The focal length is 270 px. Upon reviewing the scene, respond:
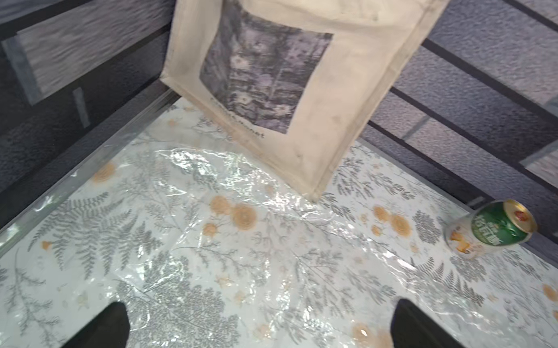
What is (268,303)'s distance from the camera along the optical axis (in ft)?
1.197

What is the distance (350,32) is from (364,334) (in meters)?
0.363

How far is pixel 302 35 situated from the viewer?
27.6 centimetres

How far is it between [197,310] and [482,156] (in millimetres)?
570

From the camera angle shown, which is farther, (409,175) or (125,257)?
(409,175)

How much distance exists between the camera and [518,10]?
1.294 feet

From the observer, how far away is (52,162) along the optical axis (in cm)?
33.9

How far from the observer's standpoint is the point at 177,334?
31.0 cm

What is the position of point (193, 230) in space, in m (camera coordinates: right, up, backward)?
(-0.120, -0.073, -0.371)

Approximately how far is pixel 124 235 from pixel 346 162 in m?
0.401

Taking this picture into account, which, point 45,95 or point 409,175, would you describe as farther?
point 409,175

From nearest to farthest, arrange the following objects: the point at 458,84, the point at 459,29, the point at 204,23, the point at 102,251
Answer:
1. the point at 102,251
2. the point at 204,23
3. the point at 459,29
4. the point at 458,84

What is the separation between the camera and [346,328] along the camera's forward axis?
0.389 m

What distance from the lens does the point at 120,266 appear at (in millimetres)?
318

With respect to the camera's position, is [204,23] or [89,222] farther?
[204,23]

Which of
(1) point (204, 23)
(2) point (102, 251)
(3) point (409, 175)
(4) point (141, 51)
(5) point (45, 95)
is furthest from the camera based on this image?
(3) point (409, 175)

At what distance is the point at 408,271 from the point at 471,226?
5.13 inches

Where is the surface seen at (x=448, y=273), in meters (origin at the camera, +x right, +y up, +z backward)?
(0.287, -0.159, -0.502)

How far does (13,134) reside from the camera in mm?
261

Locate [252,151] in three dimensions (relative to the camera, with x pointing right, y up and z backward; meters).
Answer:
(-0.047, 0.038, -0.467)

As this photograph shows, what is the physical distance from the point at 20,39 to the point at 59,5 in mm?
47

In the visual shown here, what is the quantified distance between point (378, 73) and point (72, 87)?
0.362 meters

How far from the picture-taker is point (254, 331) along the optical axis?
0.343m
